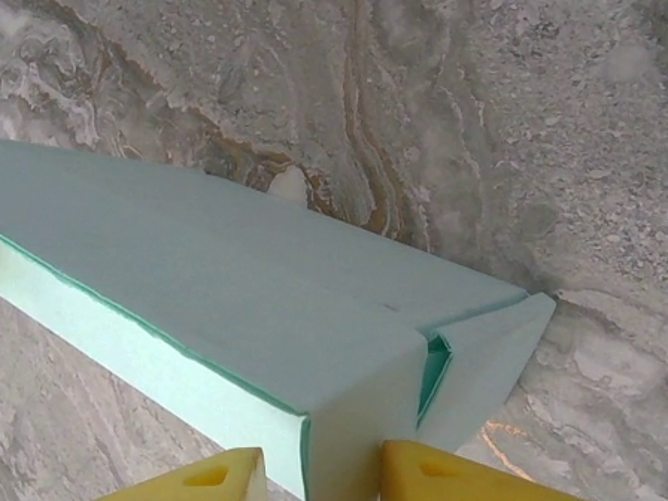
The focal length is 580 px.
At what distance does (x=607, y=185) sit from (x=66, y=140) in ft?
0.87

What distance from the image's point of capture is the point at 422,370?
0.342ft

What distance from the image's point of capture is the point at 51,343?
1.021 ft

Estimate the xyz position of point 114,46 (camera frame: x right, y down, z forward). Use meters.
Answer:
(-0.112, -0.103, 0.291)

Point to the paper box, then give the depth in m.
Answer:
(182,281), 0.110 m

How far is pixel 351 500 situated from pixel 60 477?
0.27m

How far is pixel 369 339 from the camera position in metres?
0.10

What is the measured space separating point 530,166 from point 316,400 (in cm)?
14.1

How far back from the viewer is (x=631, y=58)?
0.18 metres

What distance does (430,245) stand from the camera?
21.0 centimetres

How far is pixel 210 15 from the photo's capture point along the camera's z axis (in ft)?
0.86

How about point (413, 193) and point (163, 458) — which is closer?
point (413, 193)

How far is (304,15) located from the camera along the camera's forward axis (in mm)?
237

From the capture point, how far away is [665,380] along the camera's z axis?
6.86 inches

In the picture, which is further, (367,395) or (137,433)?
(137,433)

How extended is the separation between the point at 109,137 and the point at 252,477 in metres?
0.25

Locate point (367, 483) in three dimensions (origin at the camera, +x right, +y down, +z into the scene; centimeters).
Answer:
(0.6, 4.0, 9.9)

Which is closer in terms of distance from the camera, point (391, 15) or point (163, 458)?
point (391, 15)
